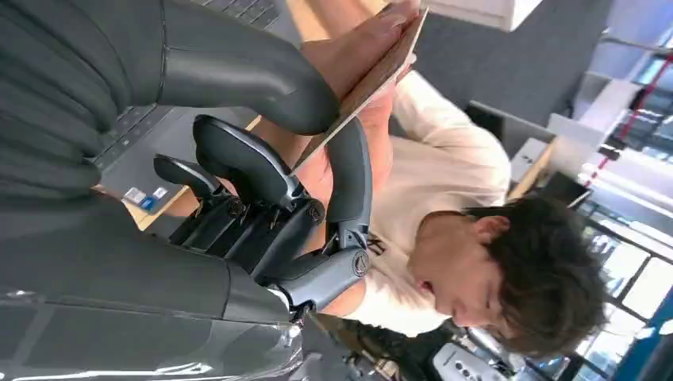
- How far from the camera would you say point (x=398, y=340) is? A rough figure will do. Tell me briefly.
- Point (x=398, y=340) is at a depth of 179 cm.
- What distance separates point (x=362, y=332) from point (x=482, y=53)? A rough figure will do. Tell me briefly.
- Point (x=362, y=332) and point (x=482, y=53) are 215 cm apart.
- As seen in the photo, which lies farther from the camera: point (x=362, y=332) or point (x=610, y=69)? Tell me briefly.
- When point (x=362, y=332) and point (x=610, y=69) are compared by camera distance, the farther is point (x=610, y=69).
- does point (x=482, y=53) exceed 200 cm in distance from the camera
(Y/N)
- Y
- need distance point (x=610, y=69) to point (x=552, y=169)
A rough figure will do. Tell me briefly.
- Taking depth into account, point (x=610, y=69) and point (x=552, y=169) are 356 cm apart.
